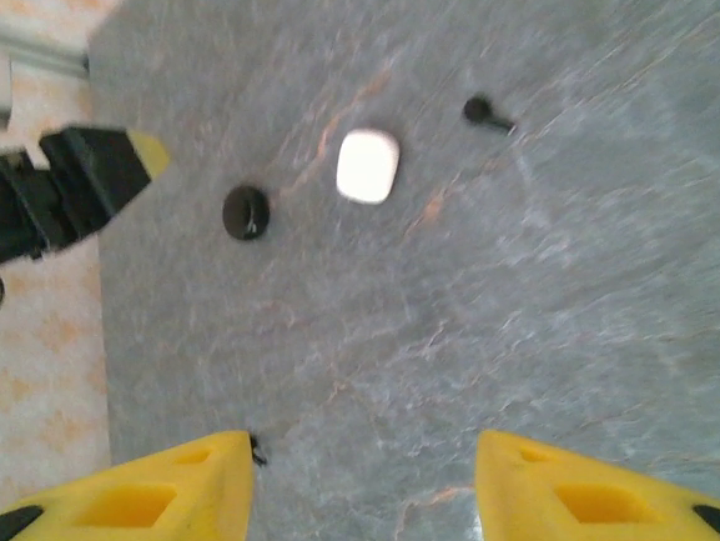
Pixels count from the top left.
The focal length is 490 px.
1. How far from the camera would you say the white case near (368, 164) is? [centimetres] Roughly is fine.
Roughly 32 cm from the viewpoint.
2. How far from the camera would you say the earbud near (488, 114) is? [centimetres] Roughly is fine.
Roughly 27 cm from the viewpoint.
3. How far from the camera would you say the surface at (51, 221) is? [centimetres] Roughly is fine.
Roughly 28 cm from the viewpoint.
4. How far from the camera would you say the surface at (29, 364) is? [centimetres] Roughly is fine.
Roughly 67 cm from the viewpoint.
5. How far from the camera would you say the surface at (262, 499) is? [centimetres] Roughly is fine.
Roughly 43 cm from the viewpoint.
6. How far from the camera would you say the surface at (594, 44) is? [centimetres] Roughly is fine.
Roughly 24 cm from the viewpoint.
